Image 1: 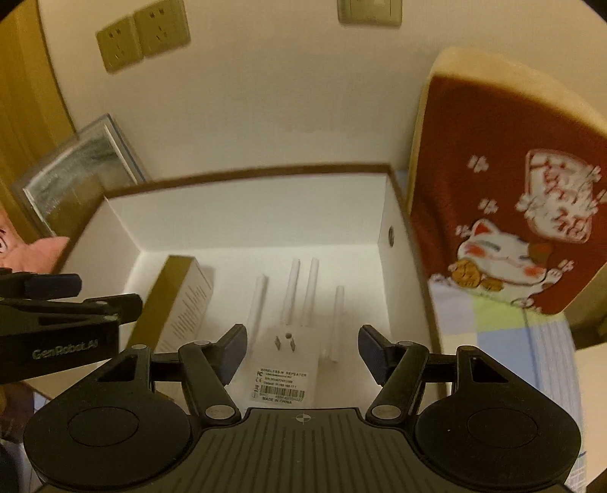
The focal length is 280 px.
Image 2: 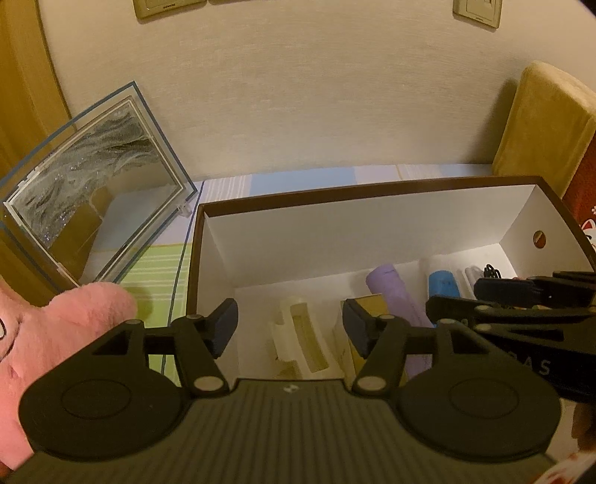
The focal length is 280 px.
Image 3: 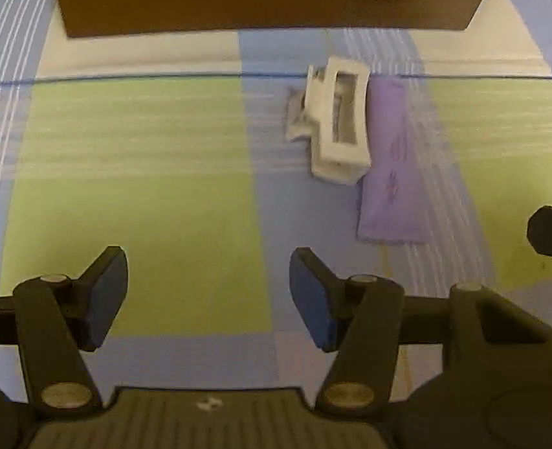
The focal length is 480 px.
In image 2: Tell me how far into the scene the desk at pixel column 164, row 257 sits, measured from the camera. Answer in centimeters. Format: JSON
{"estimate_cm": 29.9}
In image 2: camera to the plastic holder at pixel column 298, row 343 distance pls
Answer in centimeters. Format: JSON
{"estimate_cm": 20.6}
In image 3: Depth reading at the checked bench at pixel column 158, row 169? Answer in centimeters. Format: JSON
{"estimate_cm": 28.0}
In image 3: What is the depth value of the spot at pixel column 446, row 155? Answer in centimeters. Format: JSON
{"estimate_cm": 32.0}
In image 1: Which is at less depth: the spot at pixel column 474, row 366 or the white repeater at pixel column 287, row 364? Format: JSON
{"estimate": "spot at pixel column 474, row 366"}
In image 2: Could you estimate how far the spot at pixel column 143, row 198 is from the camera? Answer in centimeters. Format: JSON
{"estimate_cm": 29.1}
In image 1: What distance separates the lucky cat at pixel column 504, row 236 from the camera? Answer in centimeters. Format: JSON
{"estimate_cm": 21.1}
